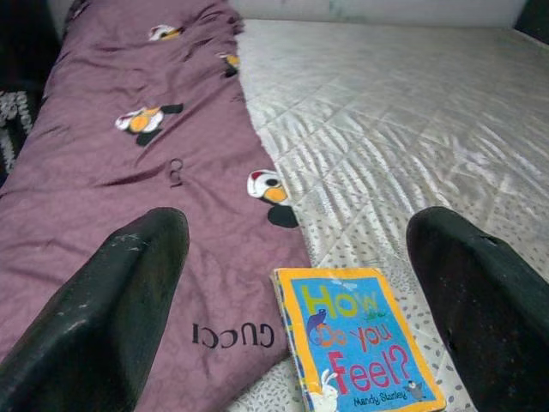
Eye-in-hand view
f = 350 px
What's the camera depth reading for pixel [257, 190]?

570 millimetres.

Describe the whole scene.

A colourful children's book lies on a bed, partly over a purple cloth with cartoon faces and lettering on it. The rest of the bed has a pale, quilted, patterned cover. Two dark gripper fingers reach in from the left and right sides.

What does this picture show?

It shows a children's book on a bed with a purple printed cloth and a pale quilted cover, seen between two dark gripper fingers.

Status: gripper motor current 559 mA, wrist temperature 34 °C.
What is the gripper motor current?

559 mA.

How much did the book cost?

I can't tell the book's price from this photo.

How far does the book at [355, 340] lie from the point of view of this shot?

402 millimetres.

